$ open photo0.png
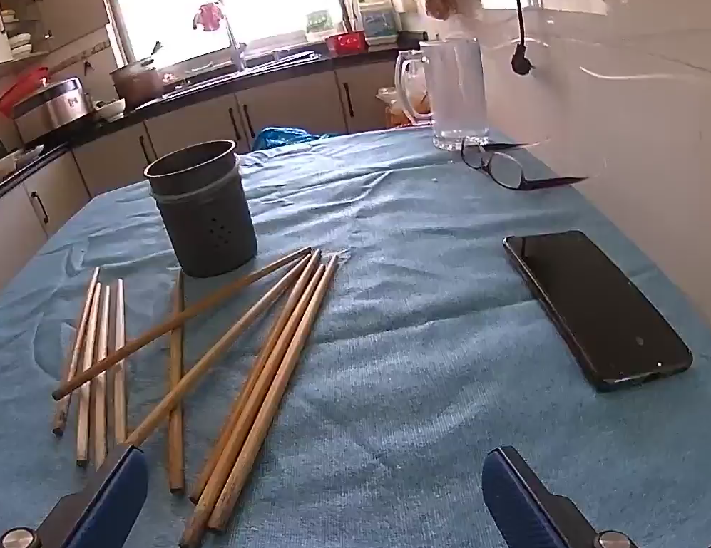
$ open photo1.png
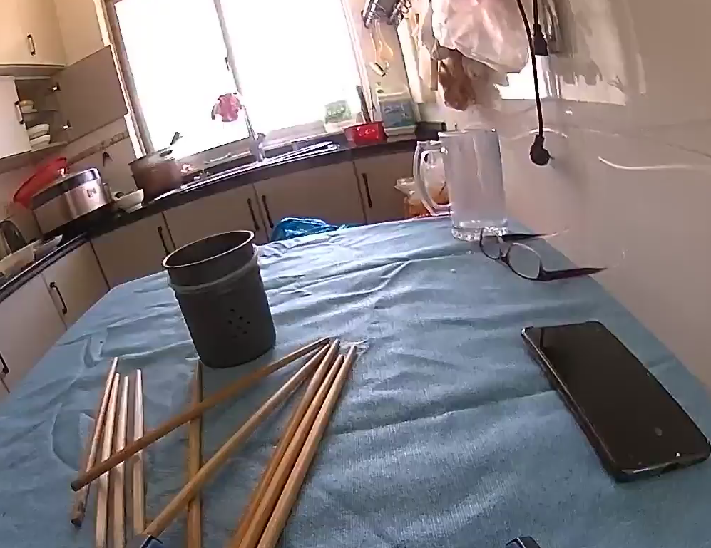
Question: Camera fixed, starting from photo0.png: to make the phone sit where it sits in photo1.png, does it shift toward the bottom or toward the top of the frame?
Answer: toward the bottom

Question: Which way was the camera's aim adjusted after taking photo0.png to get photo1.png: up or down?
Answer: up

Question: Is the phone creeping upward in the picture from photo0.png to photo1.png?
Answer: no

